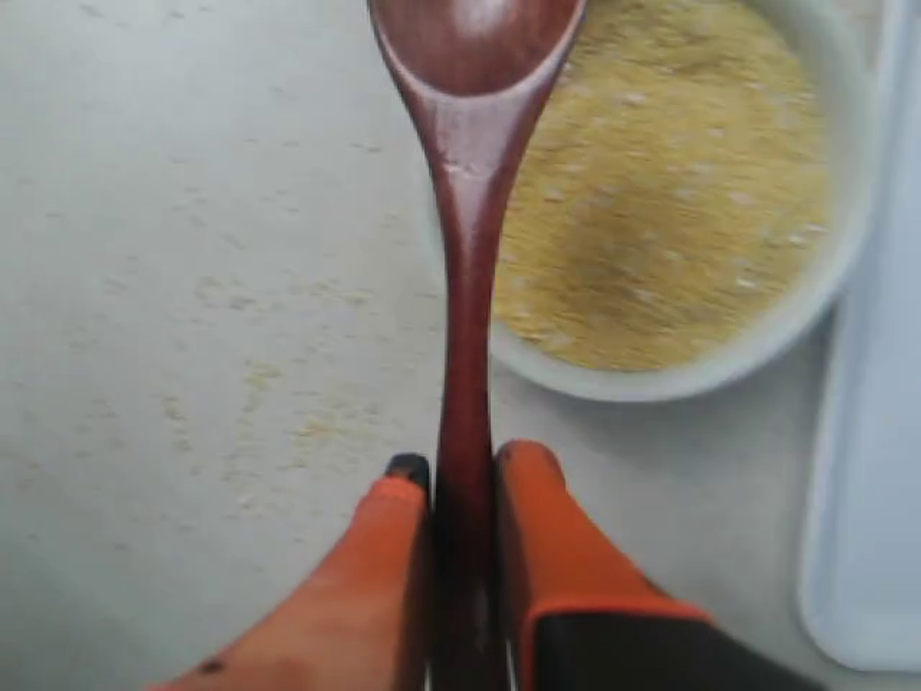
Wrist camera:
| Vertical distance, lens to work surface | 246 millimeters |
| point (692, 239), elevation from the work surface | 51 millimeters |
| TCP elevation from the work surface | 128 millimeters |
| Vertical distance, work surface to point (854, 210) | 53 millimeters |
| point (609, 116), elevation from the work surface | 41 millimeters |
